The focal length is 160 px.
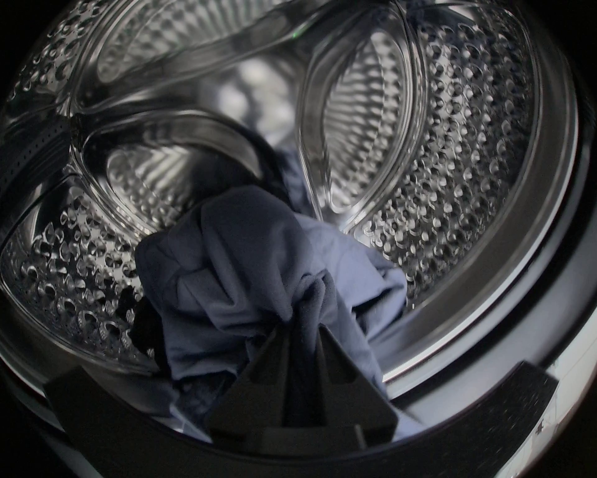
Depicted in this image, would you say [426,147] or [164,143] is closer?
[164,143]

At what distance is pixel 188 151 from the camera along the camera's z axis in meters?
0.147

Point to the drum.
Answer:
(466, 155)

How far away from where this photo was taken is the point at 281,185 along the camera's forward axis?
204 millimetres

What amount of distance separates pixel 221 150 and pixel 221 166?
1.9 centimetres

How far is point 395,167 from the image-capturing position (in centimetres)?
24.6

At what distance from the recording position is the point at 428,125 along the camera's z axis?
0.607 ft

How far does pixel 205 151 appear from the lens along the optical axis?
0.153 m

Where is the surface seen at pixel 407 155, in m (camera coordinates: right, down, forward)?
(0.194, -0.148, 0.233)

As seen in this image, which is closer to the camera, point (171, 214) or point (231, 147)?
point (231, 147)

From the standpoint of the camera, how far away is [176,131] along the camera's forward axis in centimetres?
12.4

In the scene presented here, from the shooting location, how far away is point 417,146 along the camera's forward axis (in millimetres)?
215

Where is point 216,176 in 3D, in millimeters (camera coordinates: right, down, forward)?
(-100, -76, 178)

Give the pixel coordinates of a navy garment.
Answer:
(248, 268)

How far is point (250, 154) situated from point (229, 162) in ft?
0.082

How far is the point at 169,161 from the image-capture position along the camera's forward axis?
148 millimetres

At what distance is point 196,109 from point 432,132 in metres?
0.329

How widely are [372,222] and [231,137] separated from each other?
255mm
